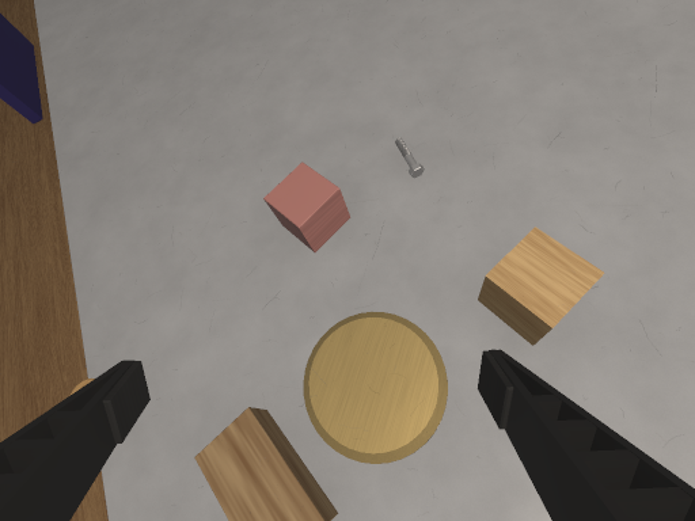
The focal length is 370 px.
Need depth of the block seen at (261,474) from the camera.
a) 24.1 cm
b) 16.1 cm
a
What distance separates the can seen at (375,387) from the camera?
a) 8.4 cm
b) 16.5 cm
b
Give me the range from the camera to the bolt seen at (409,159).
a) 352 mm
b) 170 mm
a
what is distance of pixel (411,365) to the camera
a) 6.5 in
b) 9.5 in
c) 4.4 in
a
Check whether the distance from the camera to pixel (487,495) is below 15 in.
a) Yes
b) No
a
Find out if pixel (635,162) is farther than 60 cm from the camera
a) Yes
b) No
b
